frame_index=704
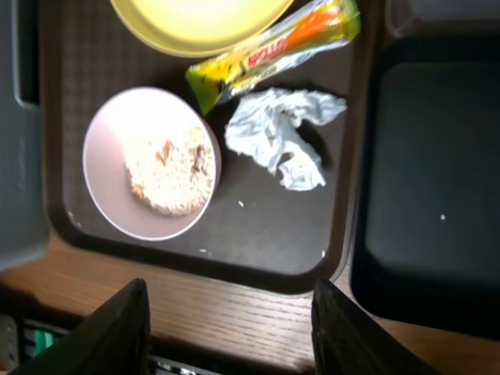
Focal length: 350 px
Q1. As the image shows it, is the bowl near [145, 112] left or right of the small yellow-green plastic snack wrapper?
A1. left

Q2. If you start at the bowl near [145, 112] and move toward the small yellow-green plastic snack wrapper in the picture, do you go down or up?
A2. up

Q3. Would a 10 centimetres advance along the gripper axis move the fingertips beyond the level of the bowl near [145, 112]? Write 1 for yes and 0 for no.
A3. 0

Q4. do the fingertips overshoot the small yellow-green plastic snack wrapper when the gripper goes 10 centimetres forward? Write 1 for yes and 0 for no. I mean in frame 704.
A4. 0

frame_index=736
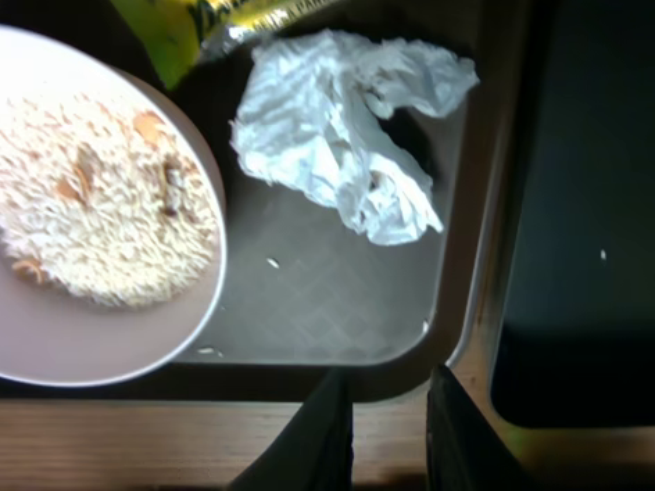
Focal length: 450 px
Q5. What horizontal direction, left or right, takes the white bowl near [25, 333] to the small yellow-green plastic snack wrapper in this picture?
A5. right

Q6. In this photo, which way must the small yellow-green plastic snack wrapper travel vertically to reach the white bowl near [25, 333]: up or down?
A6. down

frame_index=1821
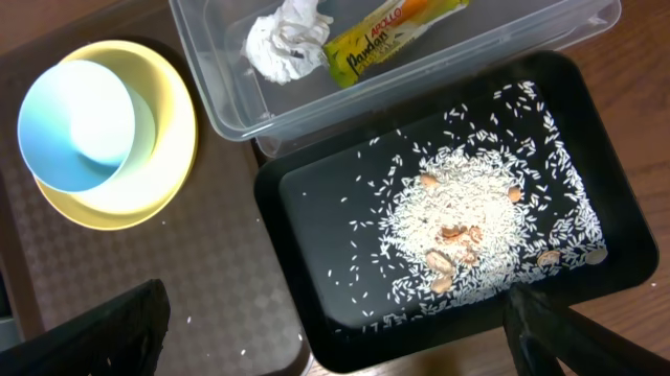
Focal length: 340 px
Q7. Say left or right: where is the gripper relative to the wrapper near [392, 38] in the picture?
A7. left

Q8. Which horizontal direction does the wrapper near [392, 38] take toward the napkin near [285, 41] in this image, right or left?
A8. left

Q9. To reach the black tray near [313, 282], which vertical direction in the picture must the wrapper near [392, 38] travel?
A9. down

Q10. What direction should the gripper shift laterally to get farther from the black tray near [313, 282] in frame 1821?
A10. right

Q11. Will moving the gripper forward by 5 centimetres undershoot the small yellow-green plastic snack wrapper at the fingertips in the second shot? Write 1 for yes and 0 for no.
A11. 1

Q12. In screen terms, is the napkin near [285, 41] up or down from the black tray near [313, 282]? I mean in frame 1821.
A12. up

